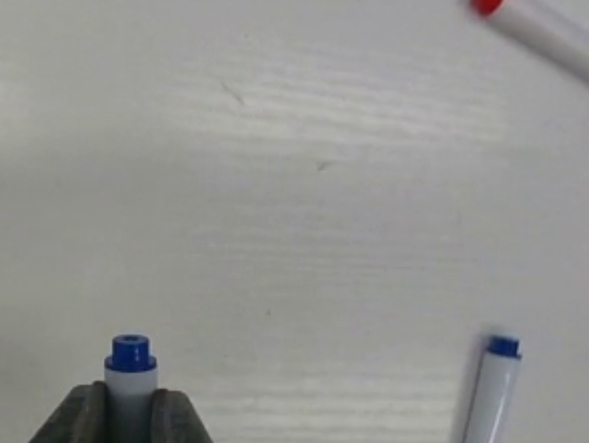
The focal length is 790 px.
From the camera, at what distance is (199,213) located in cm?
20.7

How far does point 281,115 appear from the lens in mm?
212

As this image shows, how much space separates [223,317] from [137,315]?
0.024 metres

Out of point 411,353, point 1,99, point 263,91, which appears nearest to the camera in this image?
point 1,99

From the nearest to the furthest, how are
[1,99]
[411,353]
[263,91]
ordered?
[1,99]
[263,91]
[411,353]

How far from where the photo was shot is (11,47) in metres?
0.189

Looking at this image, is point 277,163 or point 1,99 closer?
point 1,99

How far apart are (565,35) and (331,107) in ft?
0.214

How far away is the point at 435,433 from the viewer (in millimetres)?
235

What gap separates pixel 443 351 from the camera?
23.4 cm

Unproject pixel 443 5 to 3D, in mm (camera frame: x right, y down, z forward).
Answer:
(38, -56, 224)

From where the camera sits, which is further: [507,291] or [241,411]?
[507,291]

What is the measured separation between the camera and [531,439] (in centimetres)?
24.6

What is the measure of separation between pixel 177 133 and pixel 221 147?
0.48 inches

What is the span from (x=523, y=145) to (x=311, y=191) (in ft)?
0.206

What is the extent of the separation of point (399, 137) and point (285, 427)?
8.6 cm

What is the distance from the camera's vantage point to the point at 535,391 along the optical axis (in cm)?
24.5

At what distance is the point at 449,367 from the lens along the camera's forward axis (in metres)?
0.235

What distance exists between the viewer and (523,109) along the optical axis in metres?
0.234

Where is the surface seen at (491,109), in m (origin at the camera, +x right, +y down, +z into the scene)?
(0.053, -0.030, 0.231)

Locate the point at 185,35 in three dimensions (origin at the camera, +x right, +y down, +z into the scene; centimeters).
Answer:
(-2.8, -4.7, 20.3)

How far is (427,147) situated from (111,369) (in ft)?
0.392
